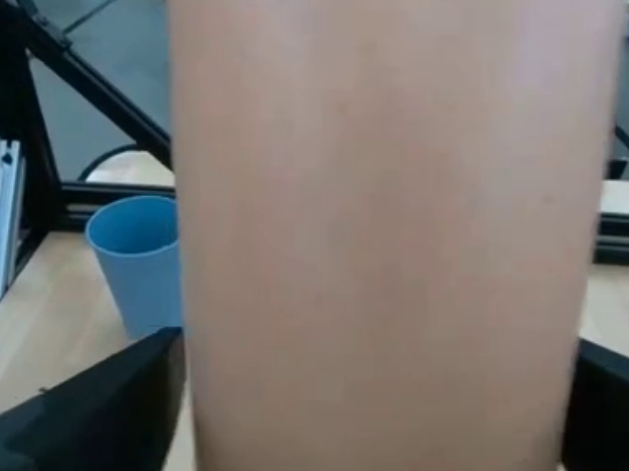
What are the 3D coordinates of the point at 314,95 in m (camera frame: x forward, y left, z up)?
(0.063, 0.000, 0.016)

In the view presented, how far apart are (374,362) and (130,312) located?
40.1 centimetres

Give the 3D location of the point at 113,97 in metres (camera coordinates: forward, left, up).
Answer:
(0.492, 0.185, 0.127)

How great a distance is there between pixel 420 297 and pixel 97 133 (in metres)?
2.62

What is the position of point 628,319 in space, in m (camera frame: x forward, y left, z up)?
(0.507, -0.296, -0.079)

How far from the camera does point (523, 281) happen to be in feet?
0.23

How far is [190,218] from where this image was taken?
77mm

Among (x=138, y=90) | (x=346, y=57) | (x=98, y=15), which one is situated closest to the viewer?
(x=346, y=57)

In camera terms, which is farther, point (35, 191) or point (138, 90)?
point (138, 90)

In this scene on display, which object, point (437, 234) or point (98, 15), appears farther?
point (98, 15)

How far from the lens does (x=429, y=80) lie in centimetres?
6.1

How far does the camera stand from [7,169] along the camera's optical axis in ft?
1.68

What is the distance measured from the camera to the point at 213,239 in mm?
73

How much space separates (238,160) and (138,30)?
420.0 cm

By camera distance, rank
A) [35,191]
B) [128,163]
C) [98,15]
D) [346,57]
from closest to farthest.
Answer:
[346,57] → [35,191] → [128,163] → [98,15]

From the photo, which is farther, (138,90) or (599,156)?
(138,90)

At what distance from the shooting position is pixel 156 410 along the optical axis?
0.09 metres

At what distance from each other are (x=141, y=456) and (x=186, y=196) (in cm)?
4.2

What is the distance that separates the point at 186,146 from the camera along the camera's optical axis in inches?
2.94

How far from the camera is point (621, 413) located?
3.08 inches

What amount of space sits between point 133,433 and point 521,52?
0.07 m

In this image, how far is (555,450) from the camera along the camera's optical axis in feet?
0.27

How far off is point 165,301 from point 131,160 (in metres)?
0.32
